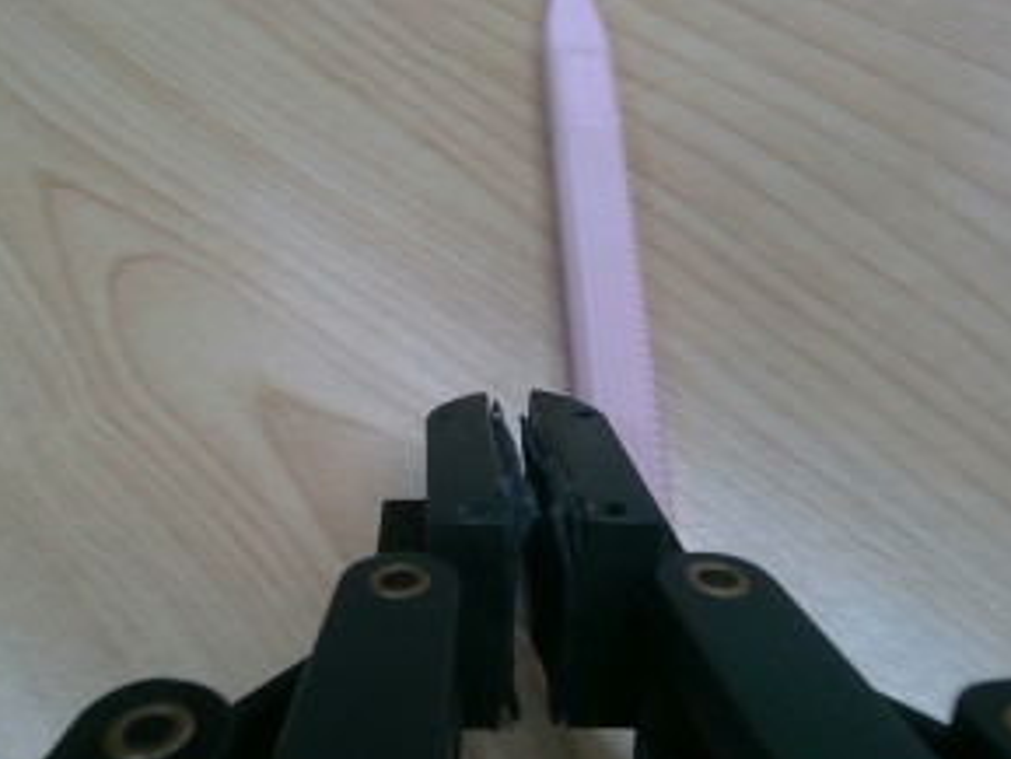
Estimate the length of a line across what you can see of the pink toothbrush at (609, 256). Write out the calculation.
Actual size ~ 1.2 cm
Opposite edges: (565, 262), (634, 253)
Size in pixels = sqrt((634 - 565)**2 + (262 - 253)**2) = 70 px
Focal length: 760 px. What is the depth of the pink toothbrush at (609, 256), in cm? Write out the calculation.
Depth = focal length * actual size / size in pixels = 760 * 1.2 / 70 = 13.0 cm
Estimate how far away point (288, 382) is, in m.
0.13
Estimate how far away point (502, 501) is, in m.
0.08
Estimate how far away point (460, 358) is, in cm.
12.6
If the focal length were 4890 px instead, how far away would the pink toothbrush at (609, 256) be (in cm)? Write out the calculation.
Depth = focal length * actual size / size in pixels = 4890 * 1.2 / 70 = 83.8 cm
